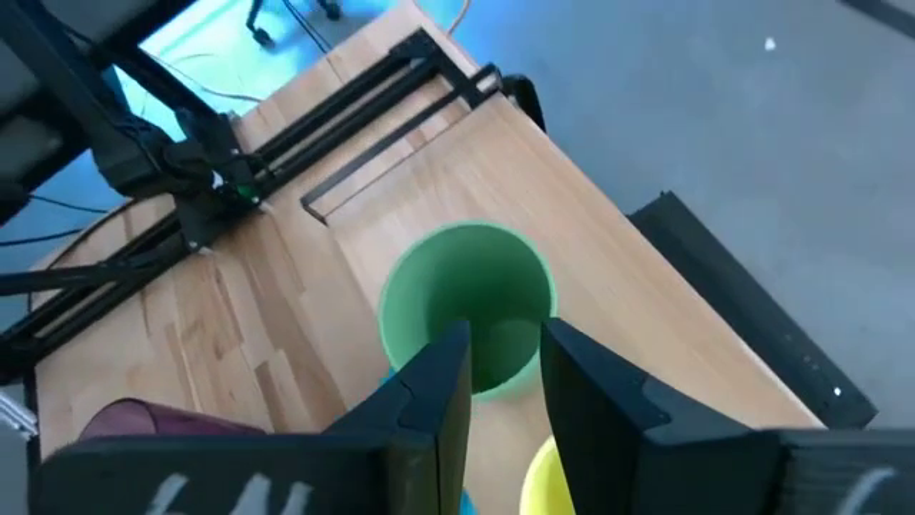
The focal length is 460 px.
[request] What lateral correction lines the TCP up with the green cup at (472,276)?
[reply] 0.7 cm to the left
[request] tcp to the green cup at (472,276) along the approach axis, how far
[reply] ~15.1 cm
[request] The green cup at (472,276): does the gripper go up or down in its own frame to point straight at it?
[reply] down
